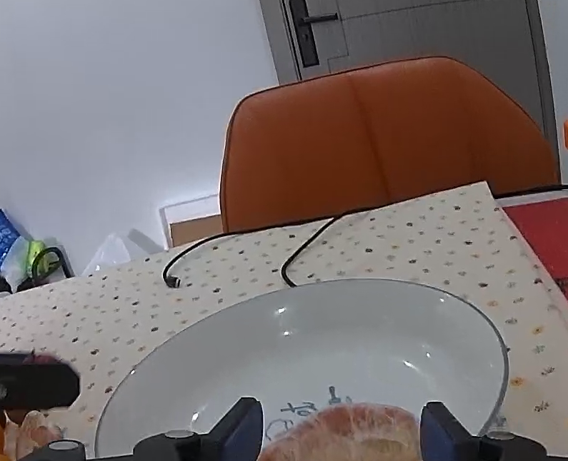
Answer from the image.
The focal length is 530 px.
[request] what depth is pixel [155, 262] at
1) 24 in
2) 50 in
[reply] 1
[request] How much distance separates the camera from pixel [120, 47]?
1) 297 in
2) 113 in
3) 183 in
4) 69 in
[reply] 4
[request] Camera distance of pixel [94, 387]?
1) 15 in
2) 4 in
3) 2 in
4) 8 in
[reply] 1
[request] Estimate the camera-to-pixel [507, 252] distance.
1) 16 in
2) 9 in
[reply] 1
